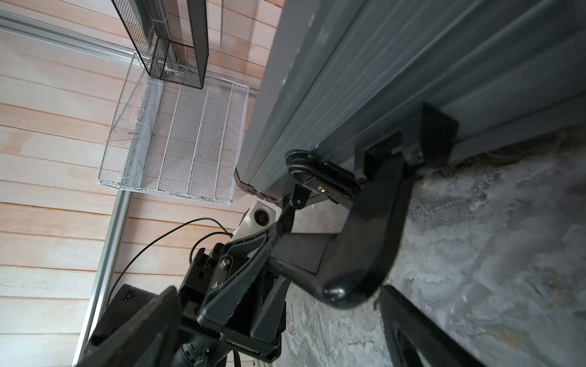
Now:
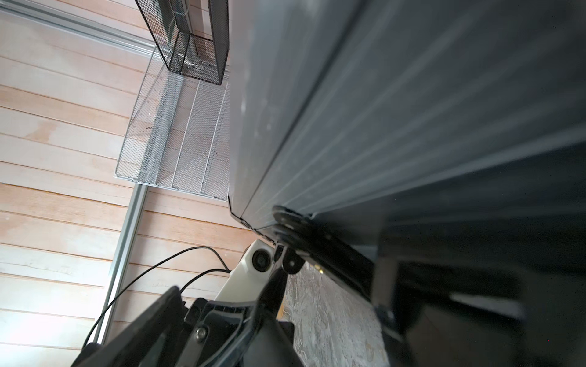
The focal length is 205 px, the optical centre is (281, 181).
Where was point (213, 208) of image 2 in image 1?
[200, 210]
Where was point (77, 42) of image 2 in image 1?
[50, 50]
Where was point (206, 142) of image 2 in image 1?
[190, 146]
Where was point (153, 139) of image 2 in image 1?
[135, 145]
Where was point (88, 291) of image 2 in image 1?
[71, 305]
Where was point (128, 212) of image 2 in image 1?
[111, 220]
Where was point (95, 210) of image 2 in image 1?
[76, 221]
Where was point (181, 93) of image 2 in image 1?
[162, 98]
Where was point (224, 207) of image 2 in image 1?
[211, 208]
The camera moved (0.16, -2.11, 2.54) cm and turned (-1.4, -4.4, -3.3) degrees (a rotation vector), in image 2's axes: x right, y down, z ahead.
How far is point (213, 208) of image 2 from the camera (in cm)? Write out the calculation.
In image 1: (200, 210)
Lens distortion: small
With the camera's turn undone = (200, 210) rotated by (1.4, 4.4, 3.3) degrees = (217, 200)
Shift in y = 200 - 208 = -8 px, too small to triangulate
Depth by eye ≈ 61.2 cm
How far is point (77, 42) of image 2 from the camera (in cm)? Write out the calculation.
In image 1: (50, 50)
Lens distortion: small, but non-square pixels can throw off triangulation
Depth by eye ≈ 59.3 cm
